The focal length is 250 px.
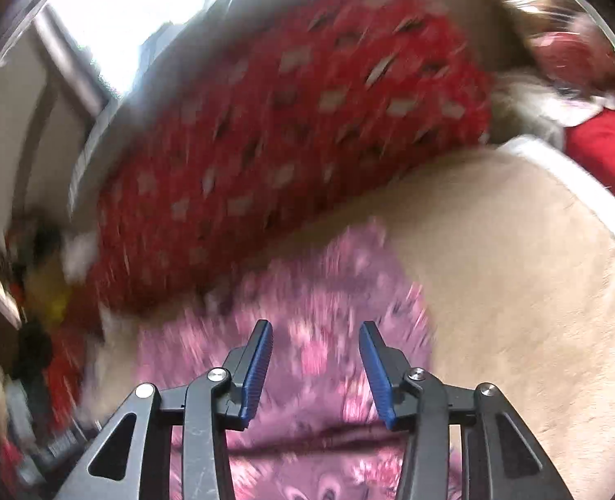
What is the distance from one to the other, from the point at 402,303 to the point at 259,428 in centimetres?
15.1

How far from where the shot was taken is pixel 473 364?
11.7 cm

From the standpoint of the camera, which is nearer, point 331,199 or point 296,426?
point 296,426

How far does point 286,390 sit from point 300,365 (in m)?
0.024

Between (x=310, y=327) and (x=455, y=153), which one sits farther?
(x=455, y=153)

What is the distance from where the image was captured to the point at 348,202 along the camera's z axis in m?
0.370

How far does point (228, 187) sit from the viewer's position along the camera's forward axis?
0.363 metres

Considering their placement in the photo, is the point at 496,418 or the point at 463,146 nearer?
the point at 496,418

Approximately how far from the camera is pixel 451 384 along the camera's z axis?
117mm

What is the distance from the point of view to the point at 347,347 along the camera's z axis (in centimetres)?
17.7

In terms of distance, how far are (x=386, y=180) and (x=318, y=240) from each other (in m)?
0.143

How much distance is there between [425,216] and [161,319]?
46.0 centimetres

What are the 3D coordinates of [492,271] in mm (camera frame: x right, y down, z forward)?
(134, 14, 148)

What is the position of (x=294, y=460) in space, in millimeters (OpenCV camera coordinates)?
(-10, 144, 129)

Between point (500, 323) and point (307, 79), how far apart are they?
1.068 feet

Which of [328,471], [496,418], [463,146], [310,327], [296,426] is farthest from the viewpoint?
[463,146]

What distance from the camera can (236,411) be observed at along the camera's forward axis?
61 mm

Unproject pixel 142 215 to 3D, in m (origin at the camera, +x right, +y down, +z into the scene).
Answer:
(-0.304, -0.066, 0.392)

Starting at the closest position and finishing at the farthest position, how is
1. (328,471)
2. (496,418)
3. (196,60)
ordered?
(496,418)
(328,471)
(196,60)

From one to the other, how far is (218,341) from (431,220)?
0.850 ft

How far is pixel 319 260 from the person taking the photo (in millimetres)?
264

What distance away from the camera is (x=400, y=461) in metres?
0.099

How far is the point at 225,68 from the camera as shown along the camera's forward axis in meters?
0.257
